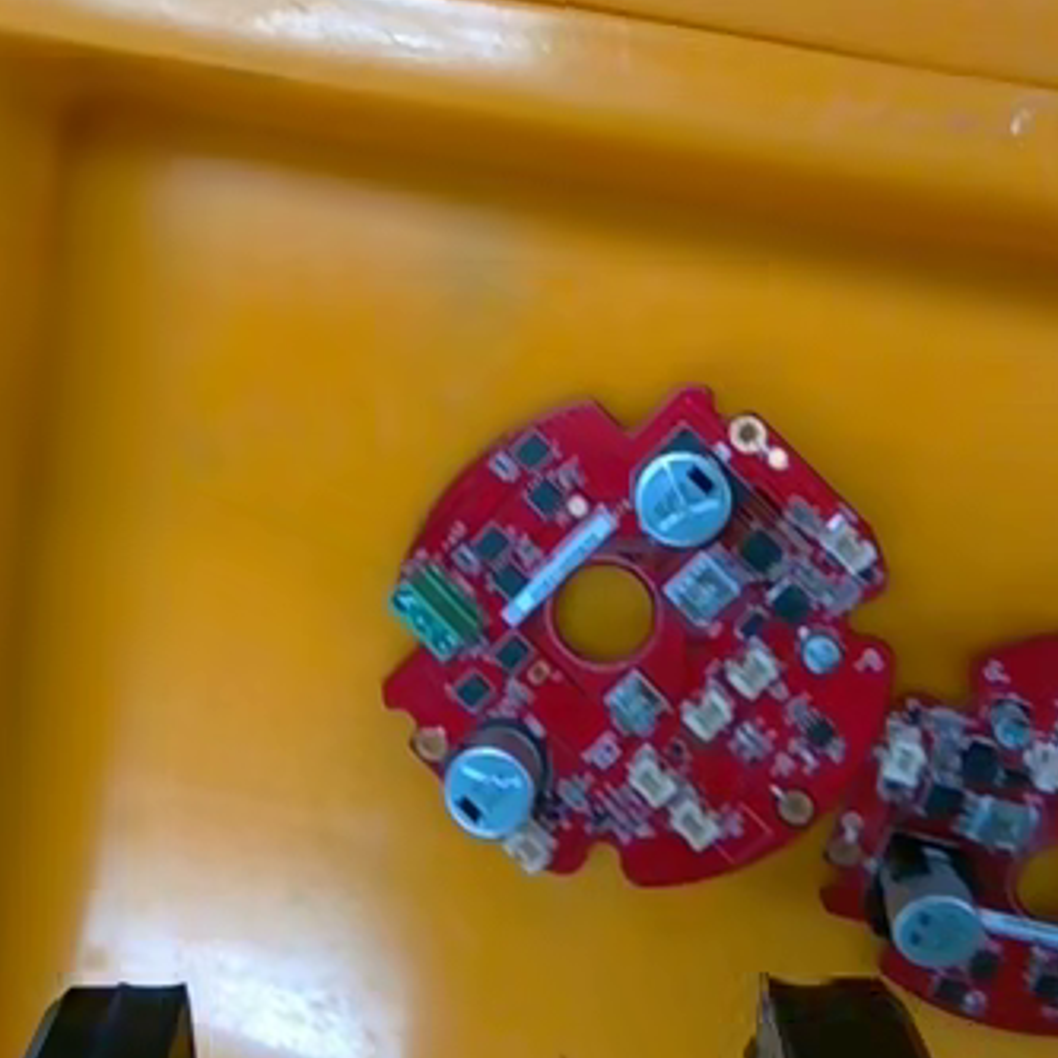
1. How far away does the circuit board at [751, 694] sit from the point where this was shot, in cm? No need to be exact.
approximately 22 cm
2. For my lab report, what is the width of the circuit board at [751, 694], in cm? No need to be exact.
approximately 9 cm
